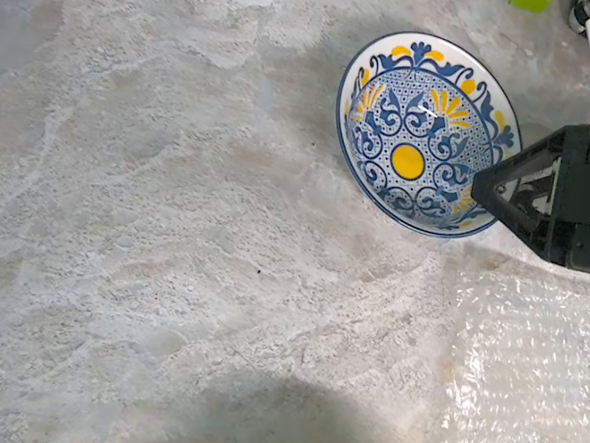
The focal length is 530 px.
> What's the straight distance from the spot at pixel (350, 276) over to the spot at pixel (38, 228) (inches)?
I get 6.0 in.
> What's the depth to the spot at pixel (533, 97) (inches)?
The camera is 14.9 in from the spot at pixel (533, 97).
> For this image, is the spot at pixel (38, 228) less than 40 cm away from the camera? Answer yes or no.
Yes.
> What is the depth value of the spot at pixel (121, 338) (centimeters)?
The camera is 29.8 cm from the spot at pixel (121, 338).
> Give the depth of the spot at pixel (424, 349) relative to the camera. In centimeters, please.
Looks like 31.6 cm.
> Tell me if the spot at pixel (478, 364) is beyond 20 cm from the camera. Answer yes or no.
Yes.
